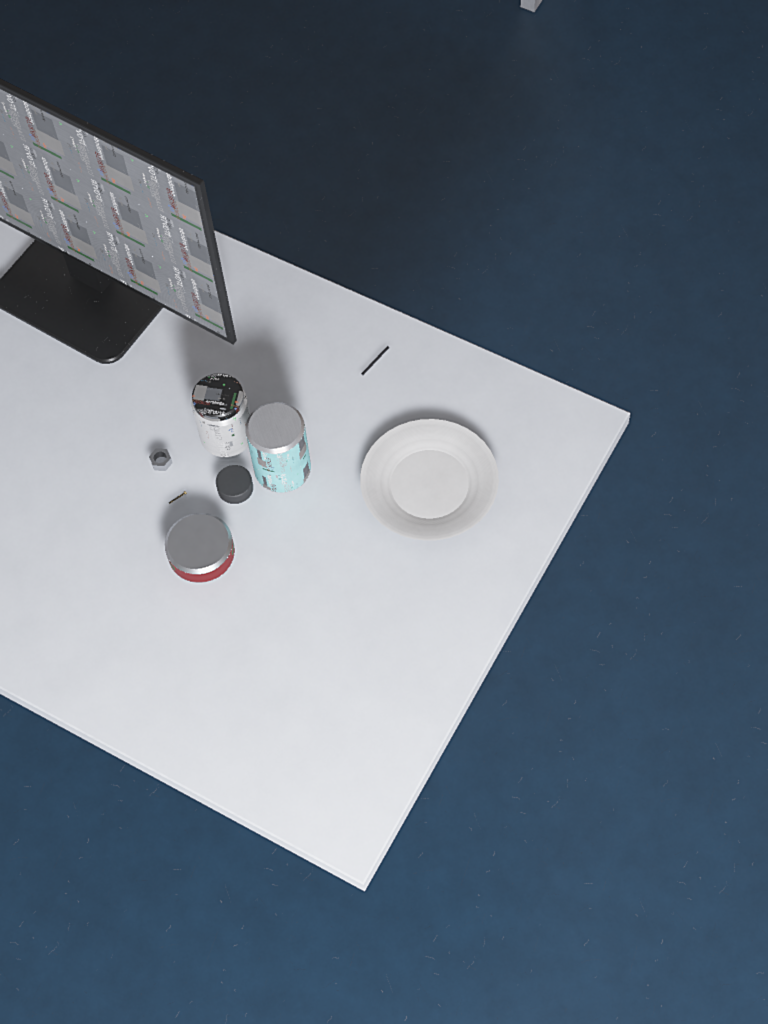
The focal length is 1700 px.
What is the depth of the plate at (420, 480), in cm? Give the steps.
Physical span: about 17.6 cm
Endpoints: (360, 480), (498, 480)
Apparent span = 498 - 360 = 138 px
Depth = focal length * physical span / apparent span = 1700 * 17.6 / 138 = 216.8 cm
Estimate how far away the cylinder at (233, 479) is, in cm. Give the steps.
Physical span: about 5.2 cm
Endpoints: (230, 465), (238, 503)
Apparent span = sqrt((238 - 230)^2 + (503 - 465)^2) = 39 px
Depth = focal length * physical span / apparent span = 1700 * 5.2 / 39 = 226.7 cm
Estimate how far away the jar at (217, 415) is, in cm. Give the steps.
Physical span: about 6.9 cm
Endpoints: (195, 421), (248, 408)
Apparent span = sqrt((248 - 195)^2 + (421 - 408)^2) = 55 px
Depth = focal length * physical span / apparent span = 1700 * 6.9 / 55 = 213.3 cm
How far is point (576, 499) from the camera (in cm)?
217.0
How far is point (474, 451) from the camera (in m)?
2.19
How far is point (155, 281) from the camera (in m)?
2.18
